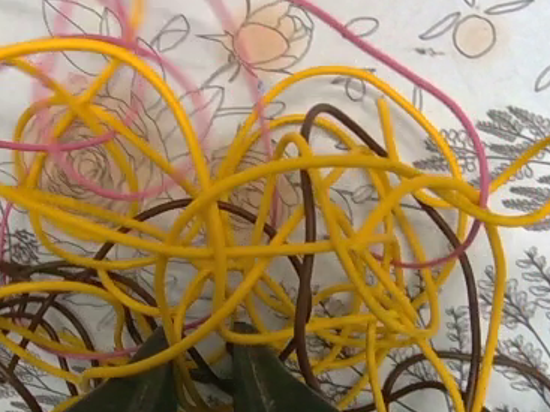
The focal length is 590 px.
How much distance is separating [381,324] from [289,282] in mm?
24

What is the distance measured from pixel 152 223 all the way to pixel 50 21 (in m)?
0.06

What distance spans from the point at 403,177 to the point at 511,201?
29 mm

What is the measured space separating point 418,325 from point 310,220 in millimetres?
37

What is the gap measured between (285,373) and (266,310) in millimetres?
41

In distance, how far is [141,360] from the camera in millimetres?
110

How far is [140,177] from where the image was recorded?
0.15 meters

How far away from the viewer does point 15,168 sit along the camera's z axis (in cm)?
15.3

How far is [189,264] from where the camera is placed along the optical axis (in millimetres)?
150

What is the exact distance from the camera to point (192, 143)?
0.14 meters

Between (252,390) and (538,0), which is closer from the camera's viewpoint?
(252,390)

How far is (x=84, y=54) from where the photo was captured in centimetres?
15.1

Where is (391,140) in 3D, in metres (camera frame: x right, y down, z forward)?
(0.027, -0.015, 0.144)

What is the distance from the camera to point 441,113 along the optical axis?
145 millimetres

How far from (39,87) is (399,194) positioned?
95 mm

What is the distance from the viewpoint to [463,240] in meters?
0.14

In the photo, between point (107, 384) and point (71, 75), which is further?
point (71, 75)

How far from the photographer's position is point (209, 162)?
0.15 meters

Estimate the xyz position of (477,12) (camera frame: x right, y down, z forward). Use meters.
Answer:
(0.045, -0.043, 0.143)

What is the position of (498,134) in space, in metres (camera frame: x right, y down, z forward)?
(0.051, -0.016, 0.144)
